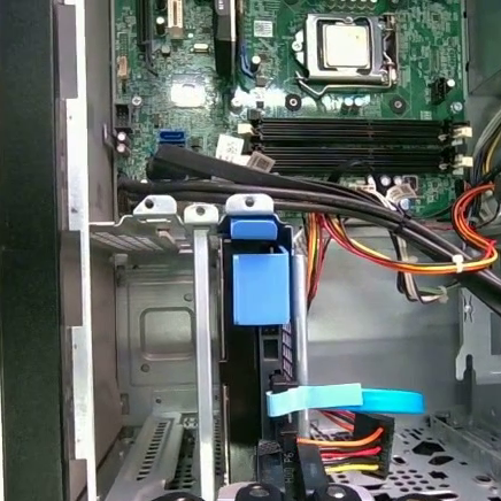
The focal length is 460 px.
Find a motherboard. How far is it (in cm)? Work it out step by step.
Pixel: (347, 86)
Edge pixels: (115, 108), (463, 108)
Span in the image = 463 - 115 = 348 px
Physical span: about 24.5 cm
Distance = focal length * physical span / span in the image = 460 * 24.5 / 348 = 32.4 cm
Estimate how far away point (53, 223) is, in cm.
14.6
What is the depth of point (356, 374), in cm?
33.4
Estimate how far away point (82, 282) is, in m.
0.154
